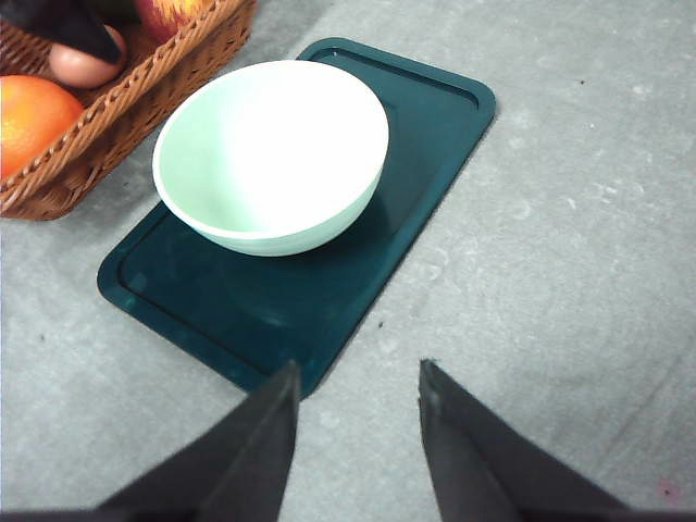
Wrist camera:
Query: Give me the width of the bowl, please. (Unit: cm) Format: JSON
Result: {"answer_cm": 12.7}
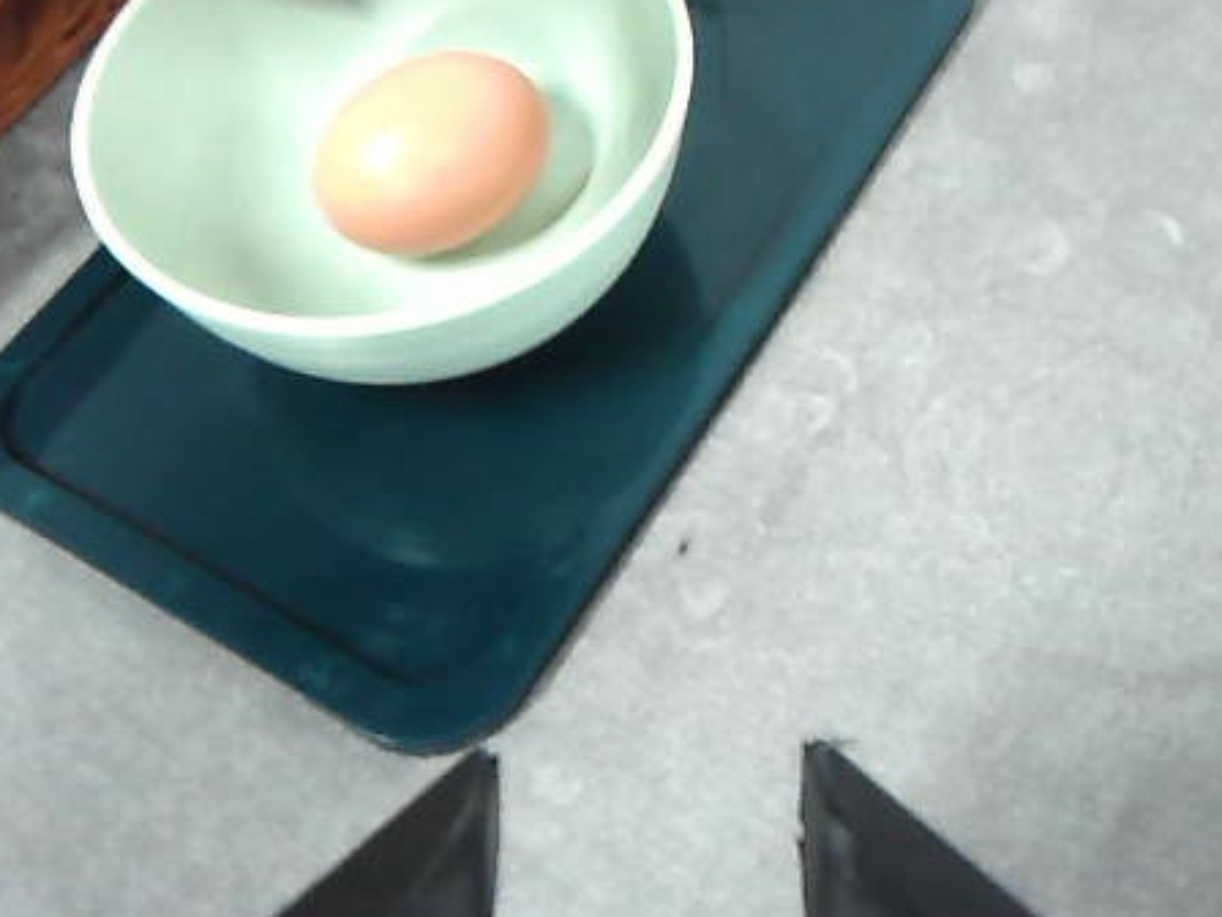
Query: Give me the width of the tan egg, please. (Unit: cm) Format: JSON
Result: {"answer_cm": 5.6}
